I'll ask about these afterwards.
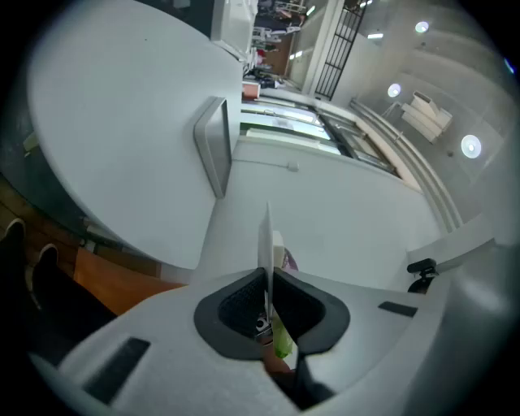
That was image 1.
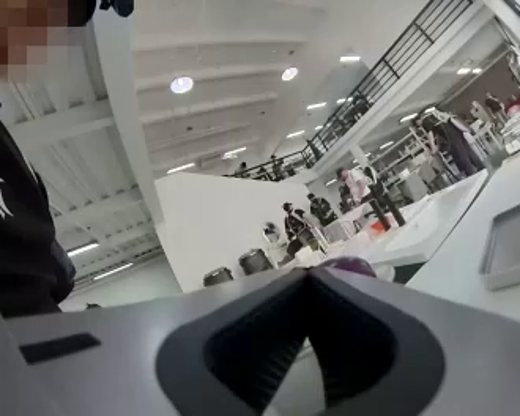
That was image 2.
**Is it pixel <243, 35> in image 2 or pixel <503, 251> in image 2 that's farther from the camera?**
Pixel <243, 35> in image 2

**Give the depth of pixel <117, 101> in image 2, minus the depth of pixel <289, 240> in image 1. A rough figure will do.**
78 centimeters

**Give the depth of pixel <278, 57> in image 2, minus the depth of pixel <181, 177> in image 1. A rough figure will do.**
444 centimeters

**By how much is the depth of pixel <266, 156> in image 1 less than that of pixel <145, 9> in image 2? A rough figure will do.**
181 centimeters

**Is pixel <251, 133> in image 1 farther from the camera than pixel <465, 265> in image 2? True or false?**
True

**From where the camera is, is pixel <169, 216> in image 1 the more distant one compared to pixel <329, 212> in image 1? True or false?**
False

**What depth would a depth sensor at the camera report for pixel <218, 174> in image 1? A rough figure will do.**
53 centimeters

